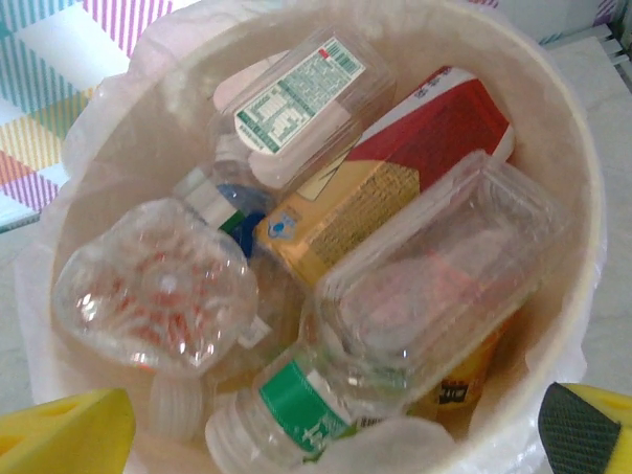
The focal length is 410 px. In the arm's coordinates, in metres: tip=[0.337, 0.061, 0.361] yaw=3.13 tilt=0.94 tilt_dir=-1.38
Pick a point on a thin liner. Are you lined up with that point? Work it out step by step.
Thin liner: at (387, 460)
Going straight down, the gripper lands at: (385, 424)
Error right in the image: about 0.002 m
Error up in the image: about -0.012 m
Image right, in the arm's axes = (cos(yaw), sin(yaw)) = (cos(3.13), sin(3.13)) = (-1.000, 0.012)
Image up, in the arm's axes = (-sin(yaw), cos(yaw)) = (-0.012, -1.000)
Move = error right * image right + error up * image up = 0.002 * (-1.000, 0.012) + (-0.012) * (-0.012, -1.000) = (-0.002, 0.012) m
New position = tip + move = (0.337, 0.061) + (-0.002, 0.012) = (0.335, 0.073) m
Distance to move = sqrt((-0.002)^2 + 0.012^2) = 0.012 m
Lined up (within 0.02 m)? 0.012 < 0.02, so yes
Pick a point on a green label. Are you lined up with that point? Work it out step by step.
Green label: at (303, 408)
Going straight down, the gripper lands at: (385, 424)
Error right in the image: about -0.029 m
Error up in the image: about 0.007 m
Image right, in the arm's axes = (cos(yaw), sin(yaw)) = (cos(3.13), sin(3.13)) = (-1.000, 0.012)
Image up, in the arm's axes = (-sin(yaw), cos(yaw)) = (-0.012, -1.000)
Move = error right * image right + error up * image up = -0.029 * (-1.000, 0.012) + 0.007 * (-0.012, -1.000) = (0.029, -0.007) m
New position = tip + move = (0.337, 0.061) + (0.029, -0.007) = (0.366, 0.054) m
Distance to move = sqrt(0.029^2 + (-0.007)^2) = 0.030 m
Lined up (within 0.02 m)? 0.030 >= 0.02, so no
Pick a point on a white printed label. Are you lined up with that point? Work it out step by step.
White printed label: at (298, 99)
Going straight down, the gripper lands at: (385, 424)
Error right in the image: about -0.033 m
Error up in the image: about 0.160 m
Image right, in the arm's axes = (cos(yaw), sin(yaw)) = (cos(3.13), sin(3.13)) = (-1.000, 0.012)
Image up, in the arm's axes = (-sin(yaw), cos(yaw)) = (-0.012, -1.000)
Move = error right * image right + error up * image up = -0.033 * (-1.000, 0.012) + 0.160 * (-0.012, -1.000) = (0.031, -0.160) m
New position = tip + move = (0.337, 0.061) + (0.031, -0.160) = (0.368, -0.099) m
Distance to move = sqrt(0.031^2 + (-0.160)^2) = 0.163 m
Lined up (within 0.02 m)? 0.163 >= 0.02, so no
